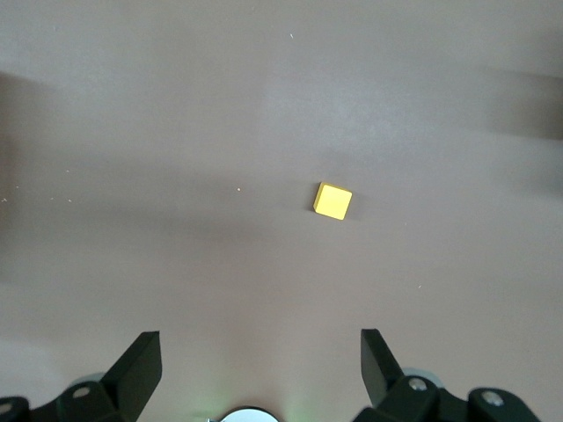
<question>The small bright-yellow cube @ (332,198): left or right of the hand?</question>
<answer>Easy: right.</answer>
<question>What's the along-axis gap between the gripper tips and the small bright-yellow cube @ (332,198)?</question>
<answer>Close to 0.417m.</answer>
